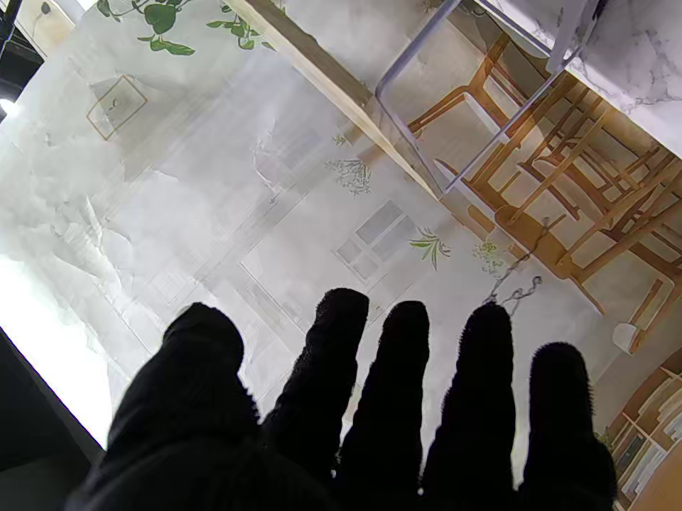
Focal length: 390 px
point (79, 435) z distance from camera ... 92.7 inches
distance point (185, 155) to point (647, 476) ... 41.2 inches
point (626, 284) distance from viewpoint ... 26.5 inches
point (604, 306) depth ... 26.5 inches
